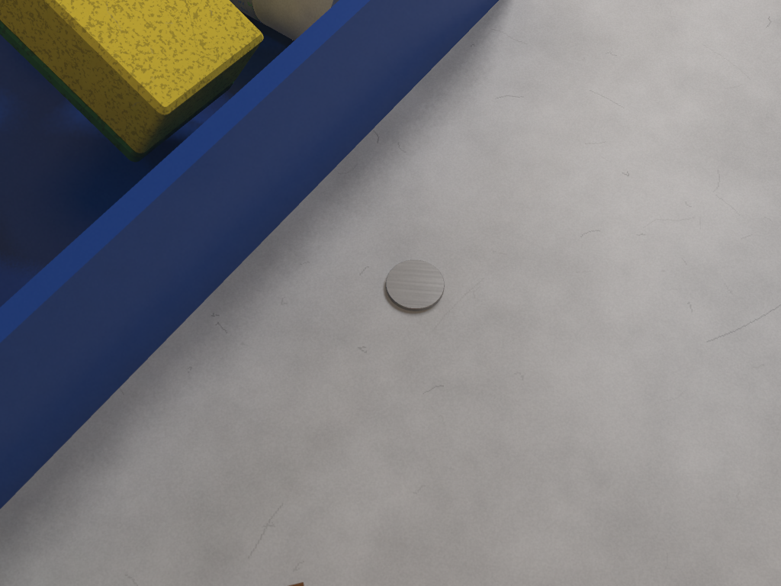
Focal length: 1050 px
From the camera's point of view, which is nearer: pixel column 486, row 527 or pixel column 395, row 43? pixel column 486, row 527
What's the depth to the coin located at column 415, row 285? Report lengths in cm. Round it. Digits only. 41
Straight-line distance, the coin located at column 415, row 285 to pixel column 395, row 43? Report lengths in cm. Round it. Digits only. 10
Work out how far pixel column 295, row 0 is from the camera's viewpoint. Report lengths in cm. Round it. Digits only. 43
